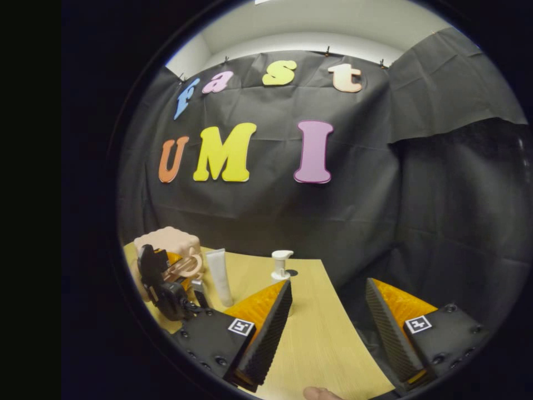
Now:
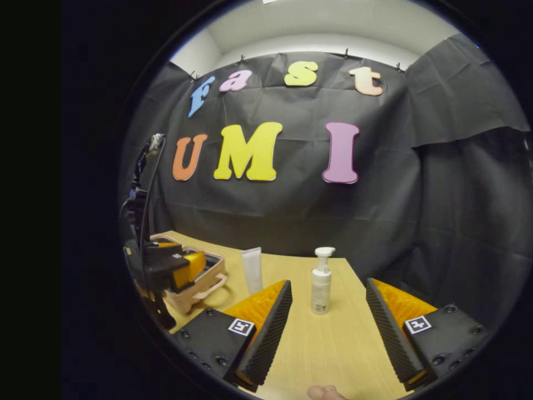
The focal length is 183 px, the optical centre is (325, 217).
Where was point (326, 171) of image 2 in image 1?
[298, 171]
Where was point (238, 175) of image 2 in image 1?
[215, 177]
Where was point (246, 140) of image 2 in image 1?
[222, 141]
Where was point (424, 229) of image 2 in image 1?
[402, 229]
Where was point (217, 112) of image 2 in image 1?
[198, 114]
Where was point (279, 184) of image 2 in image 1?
[251, 184]
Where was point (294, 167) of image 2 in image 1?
[266, 167]
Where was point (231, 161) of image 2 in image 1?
[209, 162]
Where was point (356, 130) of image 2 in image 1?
[330, 128]
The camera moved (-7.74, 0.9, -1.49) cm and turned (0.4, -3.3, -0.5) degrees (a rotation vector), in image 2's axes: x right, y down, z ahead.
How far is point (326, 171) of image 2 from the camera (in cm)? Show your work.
Match in image 1: (298, 171)
Lens distortion: too large to triangulate
Estimated depth: about 84.1 cm
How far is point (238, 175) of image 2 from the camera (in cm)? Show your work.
Match in image 1: (215, 177)
Lens distortion: too large to triangulate
Estimated depth: about 80.7 cm
